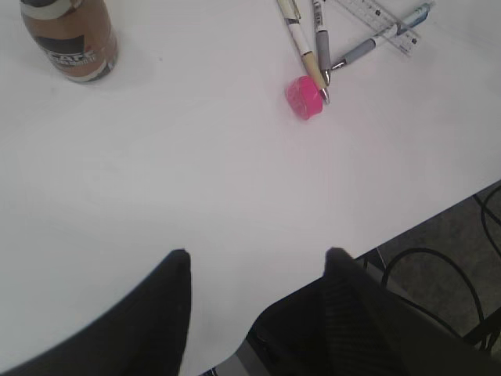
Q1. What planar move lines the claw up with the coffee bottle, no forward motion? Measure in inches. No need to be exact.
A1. left by 5 / up by 3

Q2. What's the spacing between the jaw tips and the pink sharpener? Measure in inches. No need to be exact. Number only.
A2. 10

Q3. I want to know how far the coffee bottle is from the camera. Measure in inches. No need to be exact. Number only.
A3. 10

